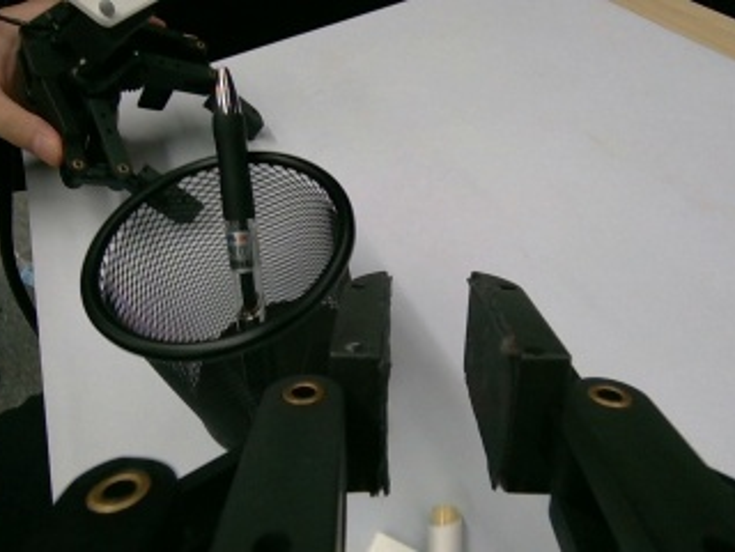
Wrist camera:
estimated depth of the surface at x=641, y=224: 28 centimeters
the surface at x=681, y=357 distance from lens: 23 centimeters
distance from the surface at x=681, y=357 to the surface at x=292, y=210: 19 centimeters
